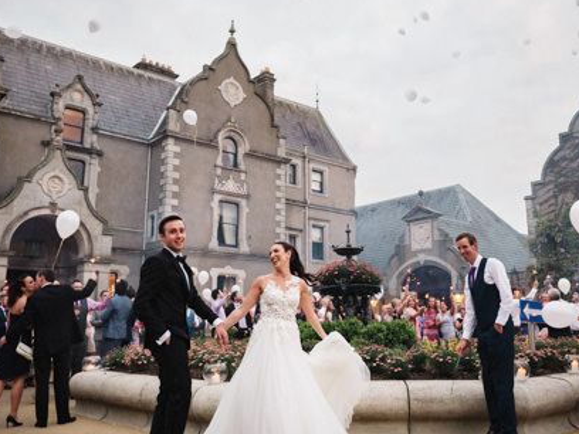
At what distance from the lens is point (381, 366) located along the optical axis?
707 centimetres

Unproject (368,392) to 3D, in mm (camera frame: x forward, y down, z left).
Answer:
(6071, 2064, -934)

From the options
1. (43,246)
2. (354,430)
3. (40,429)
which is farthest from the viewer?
(43,246)

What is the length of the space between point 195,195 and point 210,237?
217cm

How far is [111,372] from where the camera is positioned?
835cm

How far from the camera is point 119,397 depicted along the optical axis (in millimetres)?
7325

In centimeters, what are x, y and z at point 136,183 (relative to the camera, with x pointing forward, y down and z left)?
(2515, -162, 729)

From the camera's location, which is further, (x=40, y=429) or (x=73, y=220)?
(x=73, y=220)

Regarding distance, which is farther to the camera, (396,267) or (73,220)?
(396,267)

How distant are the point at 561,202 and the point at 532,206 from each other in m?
1.71

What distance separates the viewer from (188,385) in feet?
15.2

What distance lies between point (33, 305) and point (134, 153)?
61.8 ft

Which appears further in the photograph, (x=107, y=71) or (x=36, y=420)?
(x=107, y=71)

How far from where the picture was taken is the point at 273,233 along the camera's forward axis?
2731 centimetres

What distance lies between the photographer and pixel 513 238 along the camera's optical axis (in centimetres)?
3598

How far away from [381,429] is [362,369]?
99 cm

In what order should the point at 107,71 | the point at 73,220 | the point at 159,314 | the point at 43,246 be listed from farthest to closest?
the point at 107,71
the point at 43,246
the point at 73,220
the point at 159,314

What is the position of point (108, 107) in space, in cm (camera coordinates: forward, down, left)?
(2553, -538, 878)

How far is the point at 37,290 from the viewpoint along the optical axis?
753 centimetres

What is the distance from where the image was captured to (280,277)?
18.1 feet

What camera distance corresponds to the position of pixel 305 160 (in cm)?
3157

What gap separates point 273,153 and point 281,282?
23.1 m

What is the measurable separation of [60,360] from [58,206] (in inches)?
529
